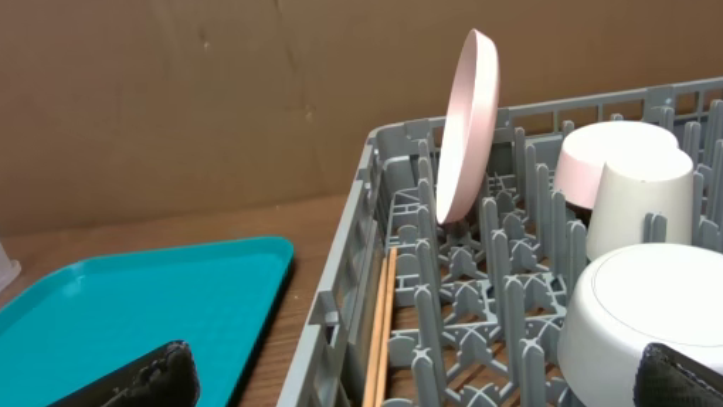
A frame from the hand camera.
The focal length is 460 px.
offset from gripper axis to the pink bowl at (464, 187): right: 3.9 centimetres and down: 7.6 centimetres
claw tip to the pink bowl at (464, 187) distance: 28.5 centimetres
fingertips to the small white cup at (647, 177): 26.7 centimetres
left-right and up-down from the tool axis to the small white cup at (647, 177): right: 15.4 centimetres and down: 4.4 centimetres
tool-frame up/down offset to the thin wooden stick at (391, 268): down: 16.2 centimetres
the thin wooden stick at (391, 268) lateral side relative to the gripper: left
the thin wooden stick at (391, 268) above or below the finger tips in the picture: above
